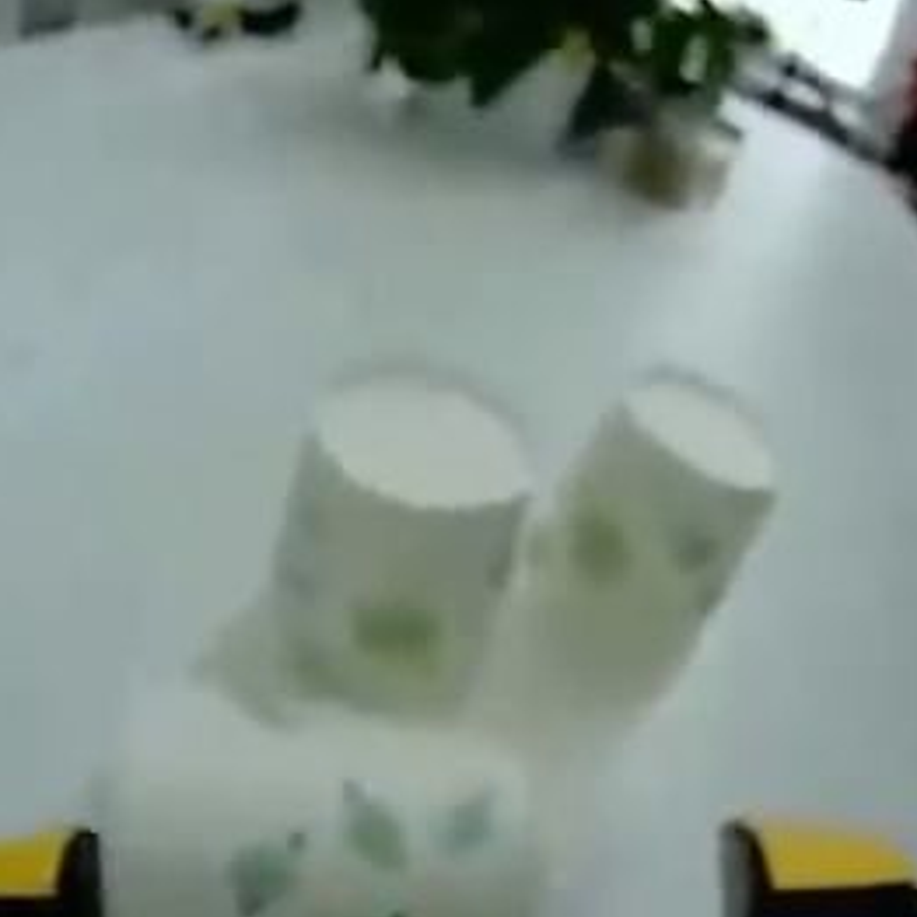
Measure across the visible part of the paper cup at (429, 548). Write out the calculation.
True span ≈ 5.1 cm
Opposite edges: (290, 512), (510, 569)
Span in the image = √((510 - 290)² + (569 - 512)²) = 227 px
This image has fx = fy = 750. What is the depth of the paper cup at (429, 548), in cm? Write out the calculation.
Depth = focal length · true span / span in the image = 750 · 5.1 / 227 = 16.9 cm
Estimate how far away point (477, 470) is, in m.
0.158
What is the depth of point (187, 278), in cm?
35.0
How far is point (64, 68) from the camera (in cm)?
62.8
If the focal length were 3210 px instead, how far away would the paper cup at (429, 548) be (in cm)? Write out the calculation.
Depth = focal length · true span / span in the image = 3210 · 5.1 / 227 = 72.1 cm
